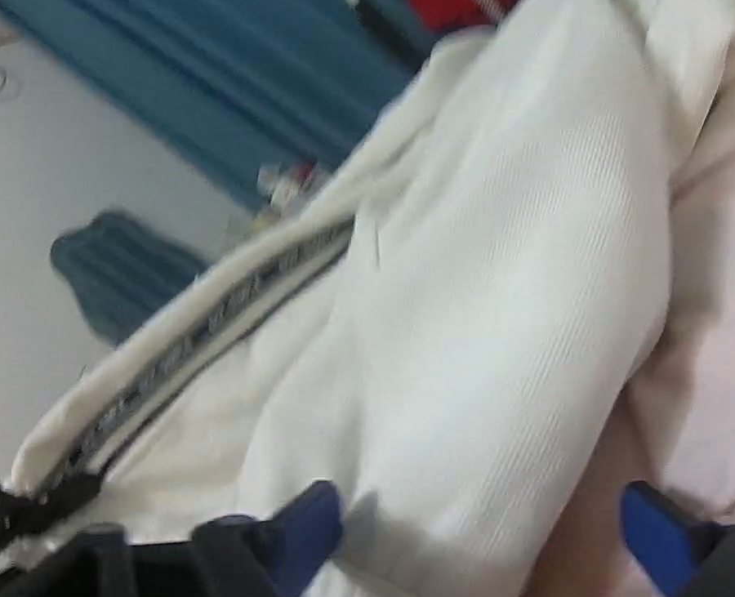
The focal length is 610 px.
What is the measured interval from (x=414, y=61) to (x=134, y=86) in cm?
143.6

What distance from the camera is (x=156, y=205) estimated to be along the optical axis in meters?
2.247

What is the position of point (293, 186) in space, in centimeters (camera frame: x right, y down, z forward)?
(-25.9, -38.2, 205.7)

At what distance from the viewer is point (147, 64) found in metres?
2.061

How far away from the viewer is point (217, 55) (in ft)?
6.386

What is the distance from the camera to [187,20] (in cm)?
187.3

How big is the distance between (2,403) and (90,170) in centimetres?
95.3

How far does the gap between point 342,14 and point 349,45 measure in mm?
104

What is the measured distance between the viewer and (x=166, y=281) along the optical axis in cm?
213.0

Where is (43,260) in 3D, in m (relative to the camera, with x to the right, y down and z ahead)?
(-1.133, -0.150, 1.900)

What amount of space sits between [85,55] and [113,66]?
159 mm

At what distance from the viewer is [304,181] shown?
2.076m

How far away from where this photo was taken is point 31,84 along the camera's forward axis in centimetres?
213.0

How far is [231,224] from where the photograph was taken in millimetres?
2337

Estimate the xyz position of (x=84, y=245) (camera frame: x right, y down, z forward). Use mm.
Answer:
(-1017, -204, 2005)

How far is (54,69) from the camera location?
220.8 cm
